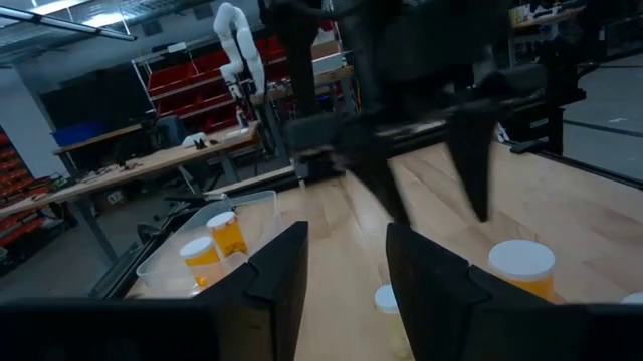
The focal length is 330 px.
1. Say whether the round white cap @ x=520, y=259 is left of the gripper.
No.
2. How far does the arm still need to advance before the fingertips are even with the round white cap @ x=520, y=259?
0.120 meters.
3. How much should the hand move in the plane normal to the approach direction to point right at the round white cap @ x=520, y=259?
Right by 0.143 meters and down by 0.086 meters.
